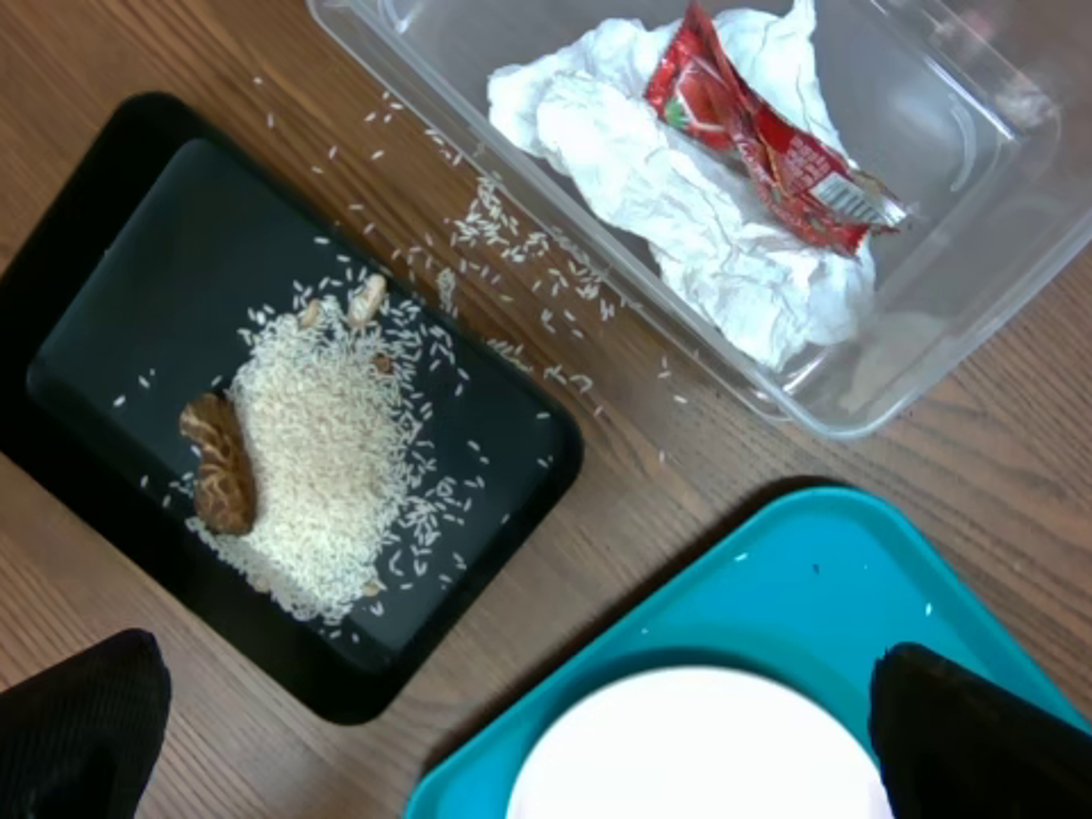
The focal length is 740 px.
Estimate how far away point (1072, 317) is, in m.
0.342
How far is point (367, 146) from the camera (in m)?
0.366
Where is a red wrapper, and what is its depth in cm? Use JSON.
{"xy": [826, 201], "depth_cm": 30.0}
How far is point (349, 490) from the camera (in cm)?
37.4
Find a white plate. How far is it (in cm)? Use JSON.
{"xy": [699, 742], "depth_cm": 36.2}
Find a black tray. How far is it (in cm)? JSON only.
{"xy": [169, 246], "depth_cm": 37.5}
